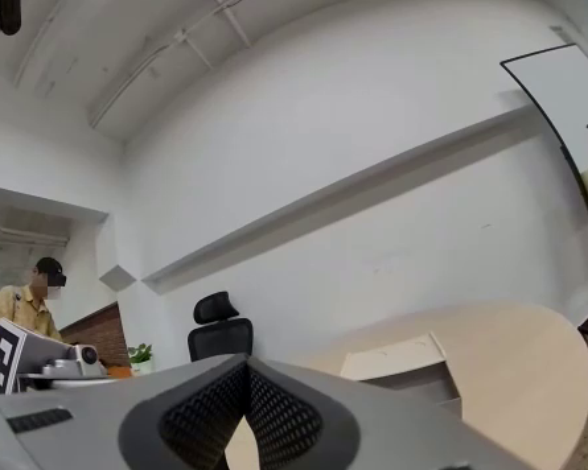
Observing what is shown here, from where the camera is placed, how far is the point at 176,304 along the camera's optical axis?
1283 millimetres

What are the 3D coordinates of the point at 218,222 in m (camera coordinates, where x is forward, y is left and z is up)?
(1.115, 0.442, 0.079)

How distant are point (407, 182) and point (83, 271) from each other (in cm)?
340.1

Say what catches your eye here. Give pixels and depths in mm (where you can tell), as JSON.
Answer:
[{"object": "person", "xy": [36, 295]}, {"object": "box", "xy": [404, 366], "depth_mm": 369}]

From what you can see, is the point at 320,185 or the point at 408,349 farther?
the point at 320,185

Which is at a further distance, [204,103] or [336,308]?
[204,103]

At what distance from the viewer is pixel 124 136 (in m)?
1.508

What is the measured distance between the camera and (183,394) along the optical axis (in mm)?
57

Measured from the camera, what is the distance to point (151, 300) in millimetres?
1255

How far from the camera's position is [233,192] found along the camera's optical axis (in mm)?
1122

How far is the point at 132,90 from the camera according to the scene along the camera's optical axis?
118.3 cm

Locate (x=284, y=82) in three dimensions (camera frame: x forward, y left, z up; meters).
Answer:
(1.164, 0.016, 1.013)

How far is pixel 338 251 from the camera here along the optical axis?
3.515ft

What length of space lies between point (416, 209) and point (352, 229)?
35.7 cm

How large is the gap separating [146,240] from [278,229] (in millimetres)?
1064

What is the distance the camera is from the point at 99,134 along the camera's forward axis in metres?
1.291

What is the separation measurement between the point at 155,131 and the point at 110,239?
43.44 inches

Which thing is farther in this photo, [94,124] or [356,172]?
[94,124]
